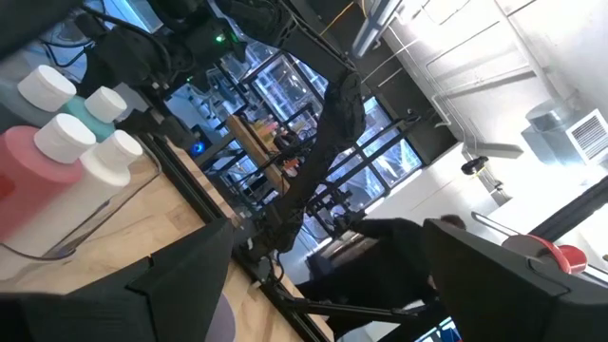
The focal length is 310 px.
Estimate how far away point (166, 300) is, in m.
0.063
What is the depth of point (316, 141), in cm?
58.6
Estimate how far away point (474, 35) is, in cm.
320.2
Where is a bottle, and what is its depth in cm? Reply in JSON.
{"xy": [98, 109], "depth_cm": 27.6}
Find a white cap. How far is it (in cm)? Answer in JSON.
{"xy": [47, 89], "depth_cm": 22.0}
